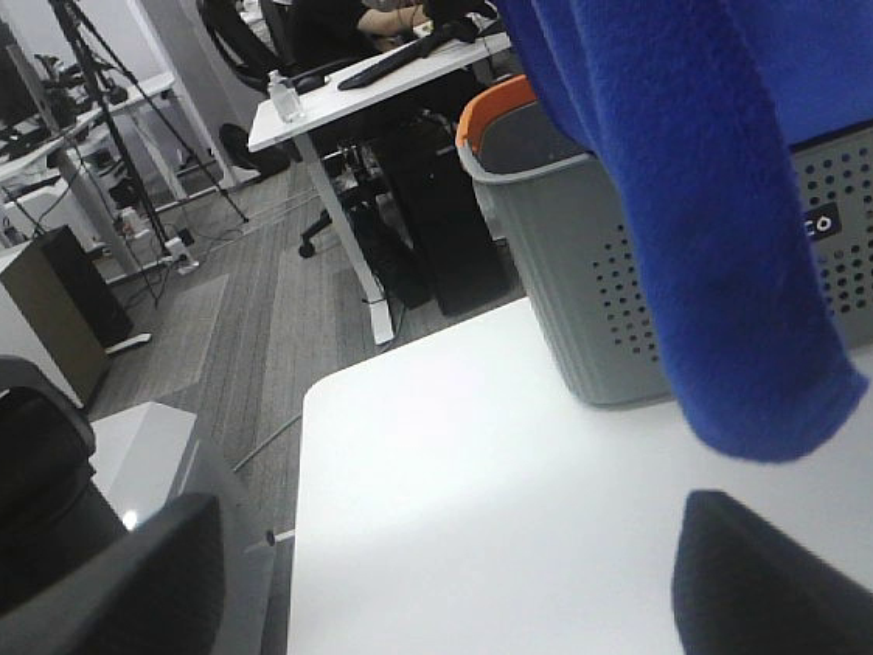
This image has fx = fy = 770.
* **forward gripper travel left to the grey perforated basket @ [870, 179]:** 342 mm
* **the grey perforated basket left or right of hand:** Right
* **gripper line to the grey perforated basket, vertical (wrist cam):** Up 2 mm
